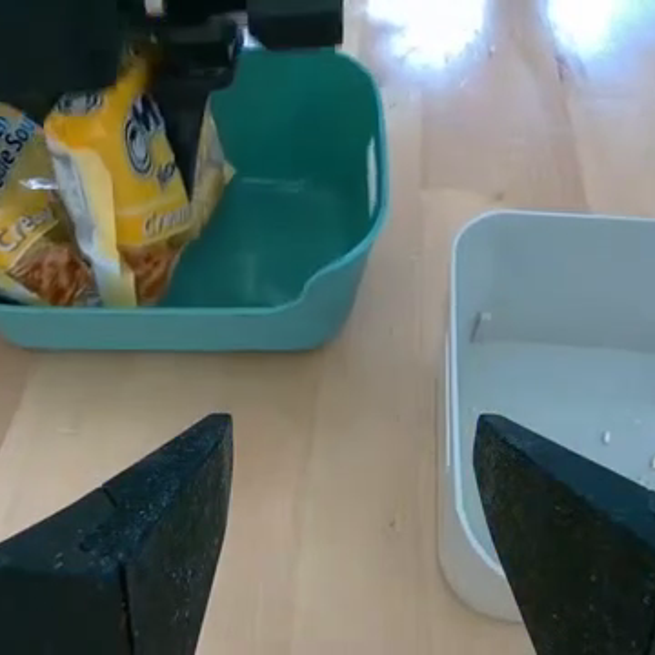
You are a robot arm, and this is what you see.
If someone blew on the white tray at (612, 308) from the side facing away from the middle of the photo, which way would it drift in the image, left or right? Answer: left
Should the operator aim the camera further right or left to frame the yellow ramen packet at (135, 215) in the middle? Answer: left
